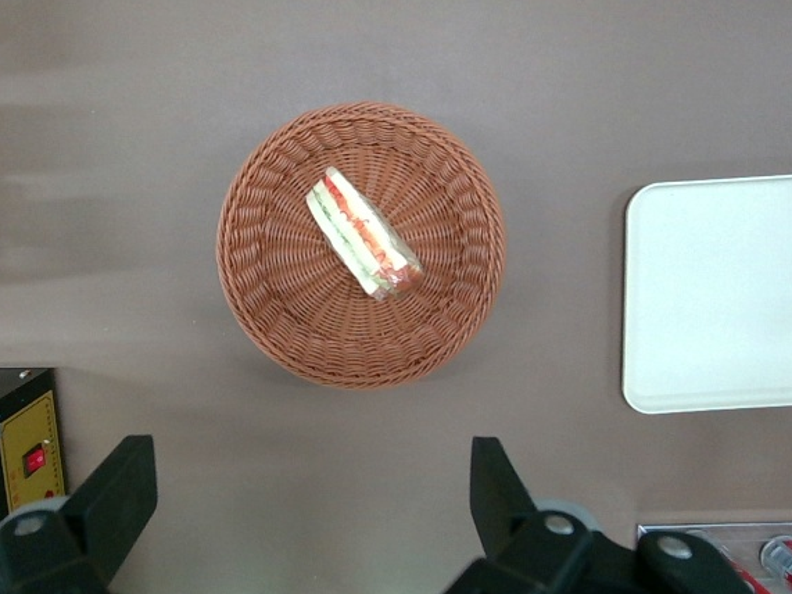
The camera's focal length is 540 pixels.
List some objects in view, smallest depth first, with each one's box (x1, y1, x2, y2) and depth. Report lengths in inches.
1. plastic-wrapped bread: [307, 167, 423, 300]; 18.9 in
2. brown wicker basket: [218, 103, 505, 389]; 23.6 in

